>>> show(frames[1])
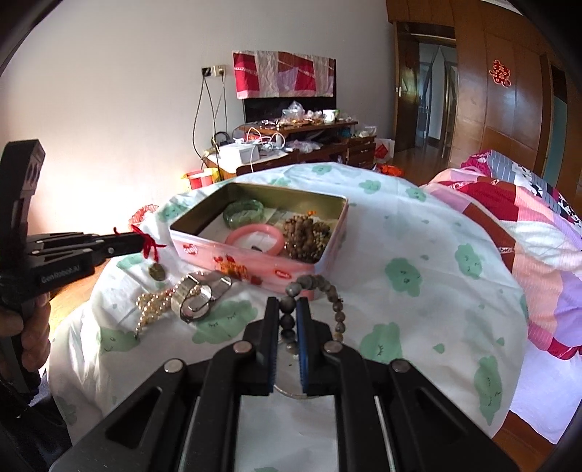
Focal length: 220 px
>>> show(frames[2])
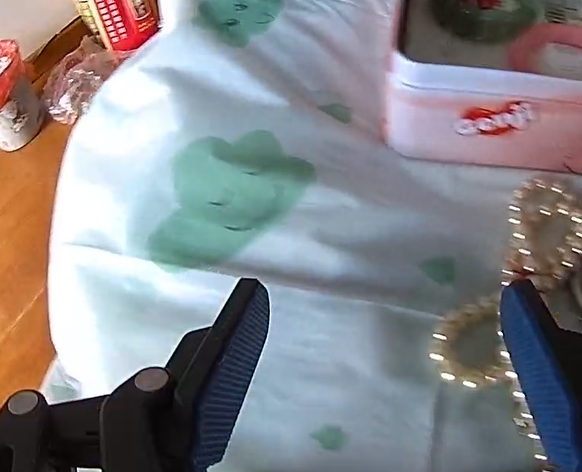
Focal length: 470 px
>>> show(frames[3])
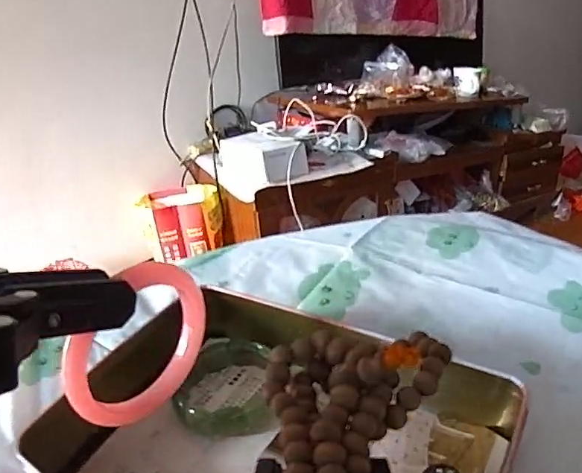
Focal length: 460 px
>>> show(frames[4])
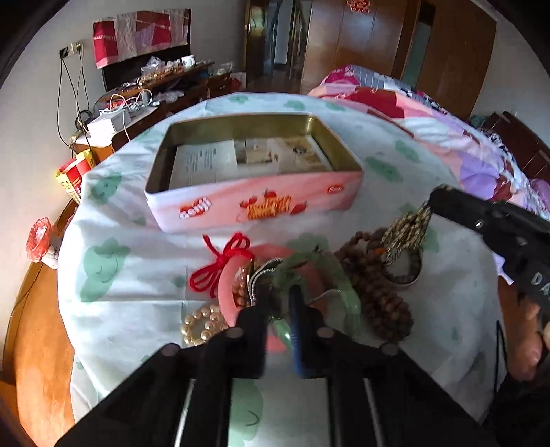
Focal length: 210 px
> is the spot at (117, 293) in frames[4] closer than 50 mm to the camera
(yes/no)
no
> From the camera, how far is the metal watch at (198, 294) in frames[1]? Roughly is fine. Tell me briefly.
223 mm from the camera.
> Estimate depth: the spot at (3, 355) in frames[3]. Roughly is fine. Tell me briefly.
90 mm, roughly.
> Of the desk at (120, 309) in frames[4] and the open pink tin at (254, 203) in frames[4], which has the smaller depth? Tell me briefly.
Pretty sure it's the desk.
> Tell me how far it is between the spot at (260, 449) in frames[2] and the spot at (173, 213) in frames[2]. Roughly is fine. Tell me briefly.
About 86 mm apart.
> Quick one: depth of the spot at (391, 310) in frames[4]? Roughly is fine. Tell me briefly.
122 mm or so.
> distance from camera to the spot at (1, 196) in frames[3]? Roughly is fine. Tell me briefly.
1227 mm or so.
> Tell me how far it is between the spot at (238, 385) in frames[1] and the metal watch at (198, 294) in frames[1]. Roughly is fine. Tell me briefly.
They're about 181 mm apart.
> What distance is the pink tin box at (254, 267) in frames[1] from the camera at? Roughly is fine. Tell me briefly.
About 221 mm.
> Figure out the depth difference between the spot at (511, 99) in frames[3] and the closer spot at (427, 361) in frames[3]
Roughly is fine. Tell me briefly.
1330 mm.
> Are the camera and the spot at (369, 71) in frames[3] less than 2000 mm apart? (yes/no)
yes
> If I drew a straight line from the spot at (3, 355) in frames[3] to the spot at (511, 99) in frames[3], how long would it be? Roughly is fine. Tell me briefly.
I get 1683 mm.
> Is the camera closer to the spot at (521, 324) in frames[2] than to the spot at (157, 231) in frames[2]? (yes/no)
yes
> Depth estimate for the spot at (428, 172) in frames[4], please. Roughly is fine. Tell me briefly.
Somewhere near 282 mm.
